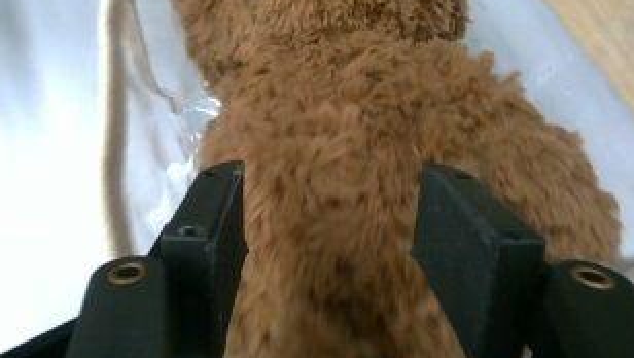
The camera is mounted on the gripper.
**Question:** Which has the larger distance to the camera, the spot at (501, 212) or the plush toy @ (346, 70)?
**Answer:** plush toy @ (346, 70)

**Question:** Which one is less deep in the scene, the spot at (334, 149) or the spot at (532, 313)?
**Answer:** spot at (532, 313)

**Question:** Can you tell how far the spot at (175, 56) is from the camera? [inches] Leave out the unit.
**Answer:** 13.8

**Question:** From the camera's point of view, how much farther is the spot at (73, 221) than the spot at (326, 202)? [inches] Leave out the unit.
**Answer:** 7.4

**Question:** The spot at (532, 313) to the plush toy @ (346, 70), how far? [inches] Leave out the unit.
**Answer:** 4.0

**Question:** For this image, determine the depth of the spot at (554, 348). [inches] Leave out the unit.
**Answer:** 2.6

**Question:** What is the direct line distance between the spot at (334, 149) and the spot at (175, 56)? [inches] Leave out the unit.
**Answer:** 10.2

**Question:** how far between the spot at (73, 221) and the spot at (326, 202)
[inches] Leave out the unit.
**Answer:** 10.4

